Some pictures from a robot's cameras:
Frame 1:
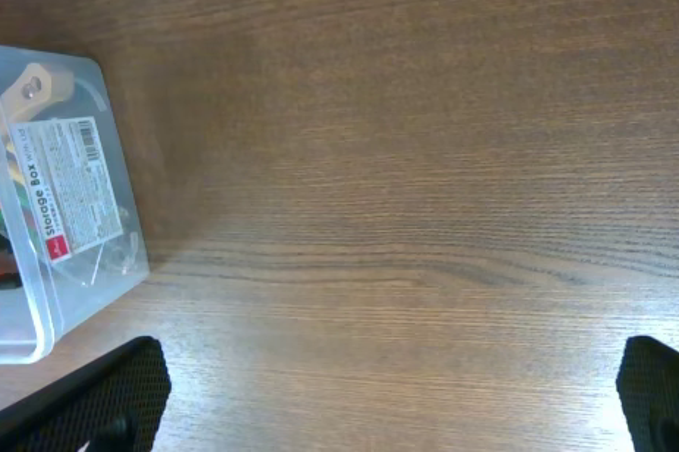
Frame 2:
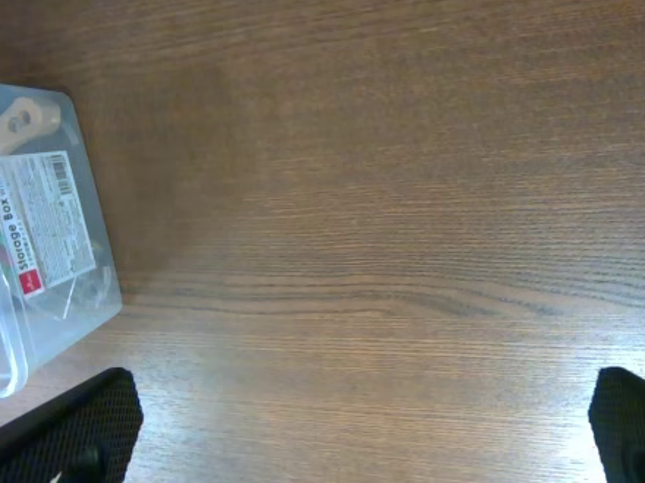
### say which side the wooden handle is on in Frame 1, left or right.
left

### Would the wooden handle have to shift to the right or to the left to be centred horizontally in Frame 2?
right

